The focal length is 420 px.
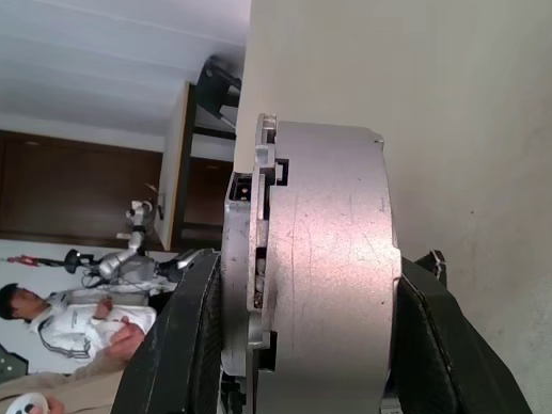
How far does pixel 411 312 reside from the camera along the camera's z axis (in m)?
0.08

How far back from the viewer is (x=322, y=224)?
83mm

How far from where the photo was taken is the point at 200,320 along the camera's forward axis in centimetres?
7.0

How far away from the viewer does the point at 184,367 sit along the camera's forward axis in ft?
0.21

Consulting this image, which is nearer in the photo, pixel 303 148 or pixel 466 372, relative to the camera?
pixel 466 372

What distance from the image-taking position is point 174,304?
2.93 inches

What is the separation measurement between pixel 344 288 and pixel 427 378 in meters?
0.02

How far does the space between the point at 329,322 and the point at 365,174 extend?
0.03 metres

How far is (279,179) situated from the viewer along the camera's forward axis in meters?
0.09

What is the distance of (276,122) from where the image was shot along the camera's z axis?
0.323 ft

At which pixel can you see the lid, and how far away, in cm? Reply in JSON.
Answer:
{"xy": [257, 216], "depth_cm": 8.5}

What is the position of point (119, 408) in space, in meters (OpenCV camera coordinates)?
(-0.023, 0.030, 0.061)

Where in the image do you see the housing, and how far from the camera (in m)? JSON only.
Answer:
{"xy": [334, 237], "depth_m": 0.082}

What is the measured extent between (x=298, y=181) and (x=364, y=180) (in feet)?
0.05

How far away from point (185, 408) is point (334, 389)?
0.03 m

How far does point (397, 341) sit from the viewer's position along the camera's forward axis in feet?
0.26

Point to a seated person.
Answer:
[64, 323]

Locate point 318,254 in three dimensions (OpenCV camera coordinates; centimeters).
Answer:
(0.8, 0.9, 8.0)
